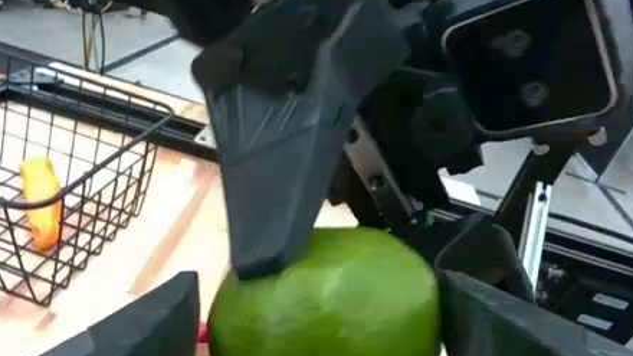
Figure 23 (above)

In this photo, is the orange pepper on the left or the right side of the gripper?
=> Left.
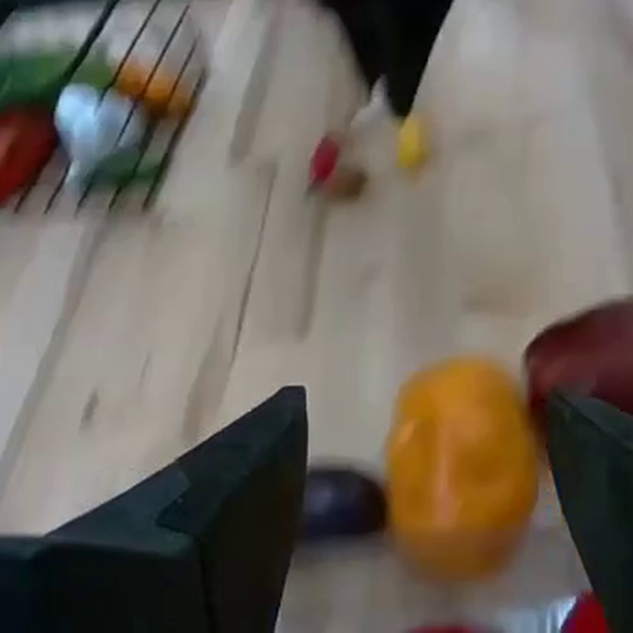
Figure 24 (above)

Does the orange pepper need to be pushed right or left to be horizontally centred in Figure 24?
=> Left.
